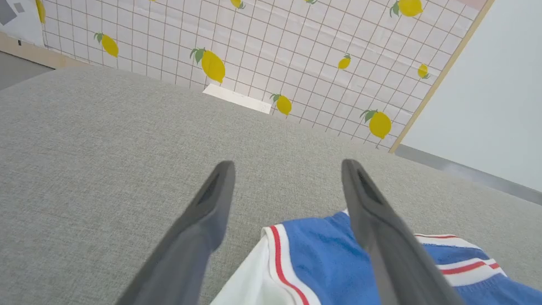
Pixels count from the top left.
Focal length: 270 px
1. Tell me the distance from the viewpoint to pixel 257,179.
about 27.1 cm
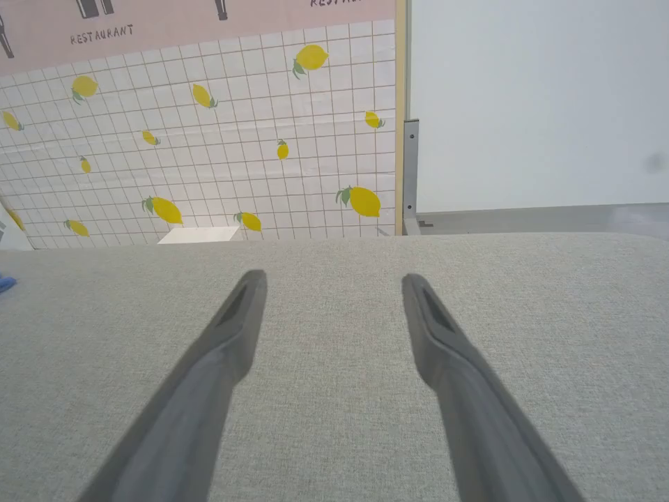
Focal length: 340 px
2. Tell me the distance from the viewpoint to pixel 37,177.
about 99.2 cm
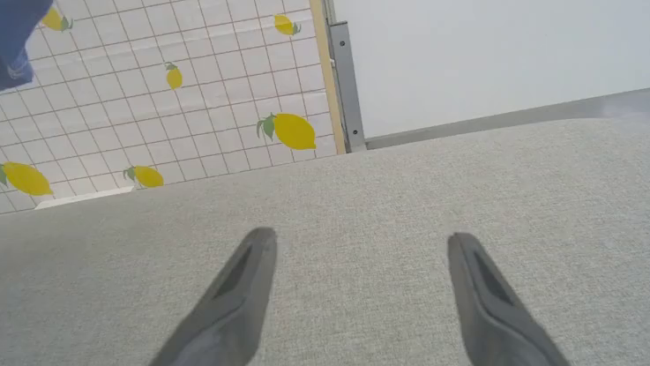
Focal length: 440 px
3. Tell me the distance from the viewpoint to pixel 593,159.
about 34.2 cm
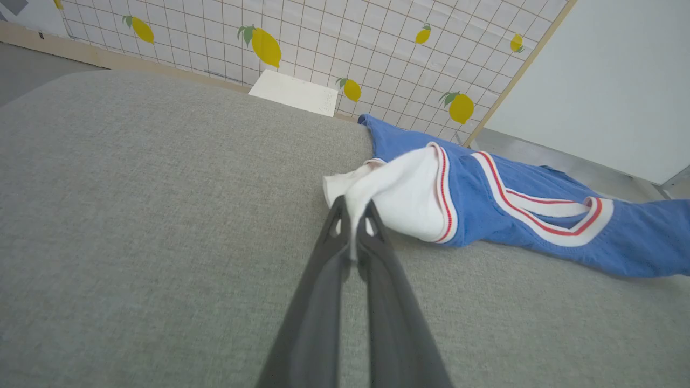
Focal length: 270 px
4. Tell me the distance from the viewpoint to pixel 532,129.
about 104.4 cm
